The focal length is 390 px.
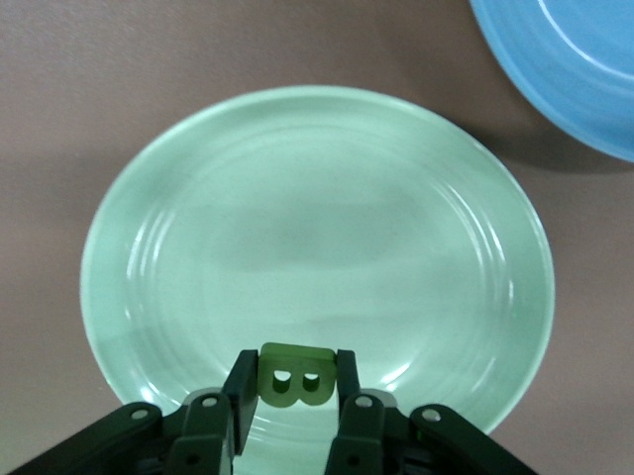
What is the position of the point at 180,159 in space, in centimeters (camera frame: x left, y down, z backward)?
(5.3, -3.1, -14.6)

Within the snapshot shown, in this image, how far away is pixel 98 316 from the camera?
0.539 feet

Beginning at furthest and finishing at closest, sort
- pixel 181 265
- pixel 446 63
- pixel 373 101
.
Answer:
pixel 181 265 > pixel 446 63 > pixel 373 101

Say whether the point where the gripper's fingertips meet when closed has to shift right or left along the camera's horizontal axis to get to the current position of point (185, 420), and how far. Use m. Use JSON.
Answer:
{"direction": "left", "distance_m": 0.028}

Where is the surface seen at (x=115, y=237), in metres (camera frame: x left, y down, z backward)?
(0.082, -0.002, -0.153)

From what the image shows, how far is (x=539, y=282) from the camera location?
0.507 feet

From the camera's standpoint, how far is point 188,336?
18.8 cm

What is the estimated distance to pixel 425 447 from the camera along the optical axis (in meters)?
0.10

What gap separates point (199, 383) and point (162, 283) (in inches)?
2.30

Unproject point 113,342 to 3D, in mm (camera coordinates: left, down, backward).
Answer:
(93, 46, -172)

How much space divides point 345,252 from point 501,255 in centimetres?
6.8

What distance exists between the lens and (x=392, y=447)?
0.11 metres

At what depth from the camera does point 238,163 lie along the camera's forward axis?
15.7 cm

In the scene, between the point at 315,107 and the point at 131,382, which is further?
the point at 131,382

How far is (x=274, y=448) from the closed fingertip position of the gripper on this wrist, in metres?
0.07

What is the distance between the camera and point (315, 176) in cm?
16.0

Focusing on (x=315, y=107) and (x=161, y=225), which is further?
(x=161, y=225)

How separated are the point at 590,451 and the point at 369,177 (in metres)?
0.21

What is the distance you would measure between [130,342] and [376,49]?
0.546ft

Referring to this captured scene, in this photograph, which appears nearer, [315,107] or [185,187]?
[315,107]

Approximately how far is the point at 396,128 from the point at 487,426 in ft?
0.47

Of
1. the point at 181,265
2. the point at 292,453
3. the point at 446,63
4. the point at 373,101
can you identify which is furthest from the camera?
the point at 292,453

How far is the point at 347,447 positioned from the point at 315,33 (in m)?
0.14

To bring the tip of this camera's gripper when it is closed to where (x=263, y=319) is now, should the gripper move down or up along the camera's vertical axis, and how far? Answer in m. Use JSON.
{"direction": "up", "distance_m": 0.025}

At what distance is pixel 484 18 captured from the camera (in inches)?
4.58

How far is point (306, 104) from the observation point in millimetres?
132

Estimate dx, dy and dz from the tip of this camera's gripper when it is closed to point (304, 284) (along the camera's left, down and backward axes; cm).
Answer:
(-0.3, -4.2, -1.5)
